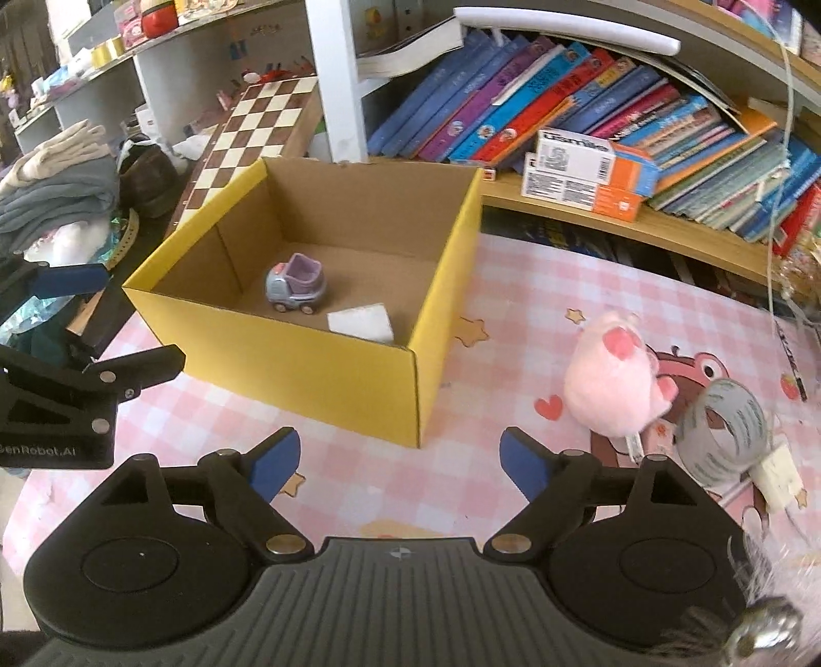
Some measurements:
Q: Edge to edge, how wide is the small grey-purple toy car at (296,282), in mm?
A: 61 millimeters
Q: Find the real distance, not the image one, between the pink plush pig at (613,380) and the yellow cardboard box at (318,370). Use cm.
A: 19.0 centimeters
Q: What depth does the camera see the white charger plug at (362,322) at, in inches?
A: 12.6 inches
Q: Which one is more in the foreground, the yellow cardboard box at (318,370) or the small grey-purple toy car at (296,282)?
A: The yellow cardboard box
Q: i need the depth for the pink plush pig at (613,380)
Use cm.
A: 22.3 centimeters
